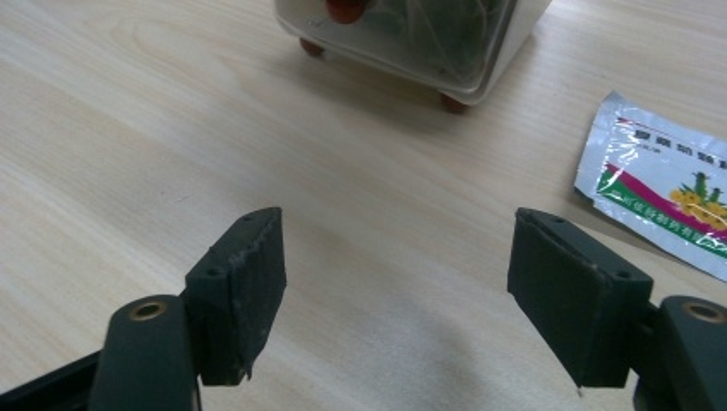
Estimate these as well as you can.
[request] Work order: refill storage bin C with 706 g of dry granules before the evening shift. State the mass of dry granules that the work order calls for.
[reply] The work order calls for 706 g of dry granules.
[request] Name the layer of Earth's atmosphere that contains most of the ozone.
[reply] Most of the ozone is found in the stratosphere.
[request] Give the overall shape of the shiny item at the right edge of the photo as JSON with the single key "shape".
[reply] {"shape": "rectangular"}
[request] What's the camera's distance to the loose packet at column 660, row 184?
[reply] From the viewpoint of this photo, the loose packet at column 660, row 184 is 16.1 cm away.
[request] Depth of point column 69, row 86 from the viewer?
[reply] From the lens, point column 69, row 86 is about 20.0 cm away.
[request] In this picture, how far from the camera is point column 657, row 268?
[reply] The picture puts point column 657, row 268 at a depth of 14.7 cm.
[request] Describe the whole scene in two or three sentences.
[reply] Two dark gripper jaws reach in from the bottom corners, held open above a pale wood-grain surface. A shiny printed packet lies at the right, and part of a whitish container with small reddish-brown feet stands at the top.
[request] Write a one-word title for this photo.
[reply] Gripper
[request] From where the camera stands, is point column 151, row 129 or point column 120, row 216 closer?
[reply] Between point column 120, row 216 and point column 151, row 129, the nearer to the camera turns out to be point column 120, row 216.
